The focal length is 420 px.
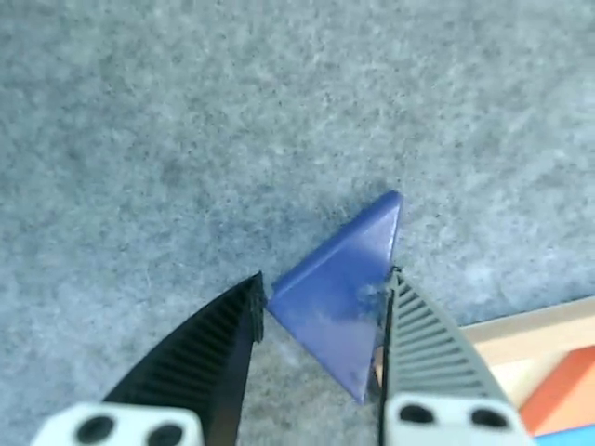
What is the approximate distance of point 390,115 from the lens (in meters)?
0.108

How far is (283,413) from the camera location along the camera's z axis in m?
0.137

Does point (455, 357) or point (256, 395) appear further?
point (256, 395)

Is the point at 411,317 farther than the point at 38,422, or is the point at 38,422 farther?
the point at 38,422

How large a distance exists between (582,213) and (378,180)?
56 mm

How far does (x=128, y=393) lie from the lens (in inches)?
3.16

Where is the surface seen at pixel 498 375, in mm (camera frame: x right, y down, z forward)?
(62, 46, 129)

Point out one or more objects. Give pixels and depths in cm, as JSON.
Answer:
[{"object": "dark blue triangle", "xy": [343, 291], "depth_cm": 11.6}, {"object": "tray", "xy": [521, 333], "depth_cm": 11.7}]

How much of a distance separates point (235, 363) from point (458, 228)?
2.73 inches

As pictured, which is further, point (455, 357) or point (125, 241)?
point (125, 241)

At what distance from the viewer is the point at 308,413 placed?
0.137 m

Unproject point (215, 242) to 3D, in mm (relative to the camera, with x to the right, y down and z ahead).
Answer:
(-23, 5, 119)

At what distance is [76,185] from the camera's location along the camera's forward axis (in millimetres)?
115

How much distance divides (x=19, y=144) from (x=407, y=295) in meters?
0.110

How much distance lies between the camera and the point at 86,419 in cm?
7.2

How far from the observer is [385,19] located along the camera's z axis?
0.101 m

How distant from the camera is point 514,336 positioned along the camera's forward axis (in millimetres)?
117
